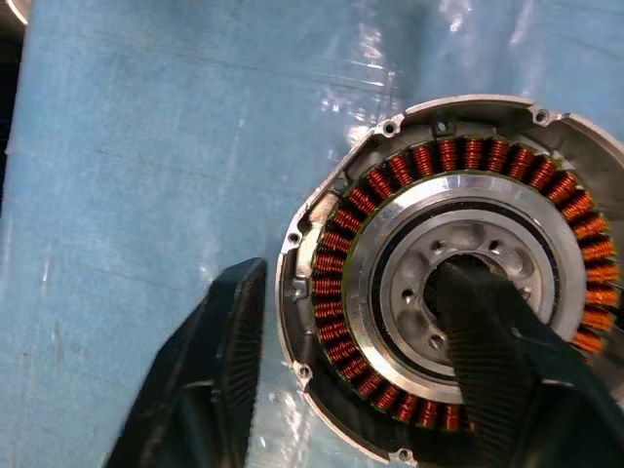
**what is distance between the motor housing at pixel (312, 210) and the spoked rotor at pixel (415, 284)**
35 mm

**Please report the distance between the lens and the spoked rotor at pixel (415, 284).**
104 mm

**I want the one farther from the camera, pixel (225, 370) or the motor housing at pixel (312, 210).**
The motor housing at pixel (312, 210)

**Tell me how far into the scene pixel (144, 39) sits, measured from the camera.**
138 mm

